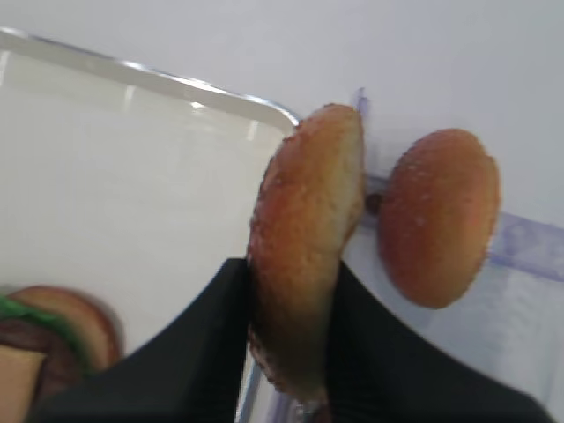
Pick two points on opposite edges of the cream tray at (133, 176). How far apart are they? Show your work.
True size ≈ 14.4 cm
Edge pixels: (88, 292), (149, 71)
Size in the image = √((149 − 88)² + (292 − 71)²) = 229 px
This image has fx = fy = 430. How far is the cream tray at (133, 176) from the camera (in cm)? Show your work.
Depth = focal length × true size / size in the image = 430 × 14.4 / 229 = 27.0 cm
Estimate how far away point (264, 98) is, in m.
0.27
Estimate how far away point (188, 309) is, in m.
0.09
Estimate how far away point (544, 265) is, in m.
0.28
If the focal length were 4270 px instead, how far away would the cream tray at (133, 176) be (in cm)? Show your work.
Depth = focal length × true size / size in the image = 4270 × 14.4 / 229 = 268.5 cm
